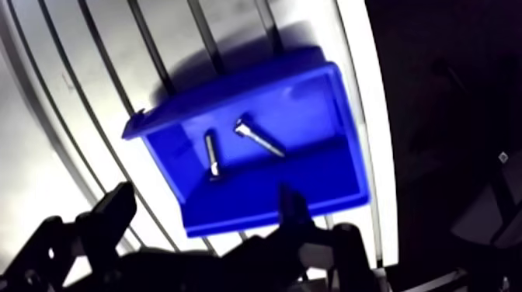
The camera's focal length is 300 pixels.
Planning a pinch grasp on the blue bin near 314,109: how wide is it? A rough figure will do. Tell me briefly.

It's about 11 cm across.

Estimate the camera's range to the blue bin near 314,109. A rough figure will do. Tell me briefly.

24 cm, roughly.

